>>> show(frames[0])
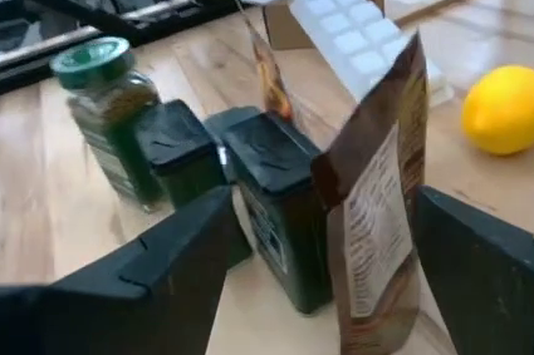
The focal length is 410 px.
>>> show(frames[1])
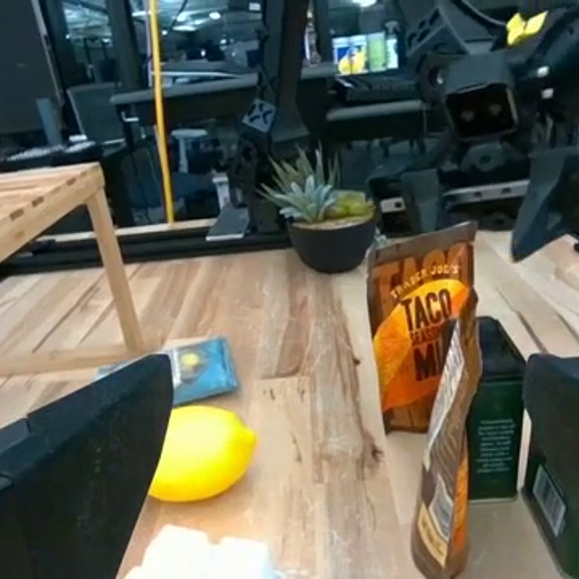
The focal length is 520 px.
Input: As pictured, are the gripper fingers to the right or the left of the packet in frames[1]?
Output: left
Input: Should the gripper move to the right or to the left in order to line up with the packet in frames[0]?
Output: right
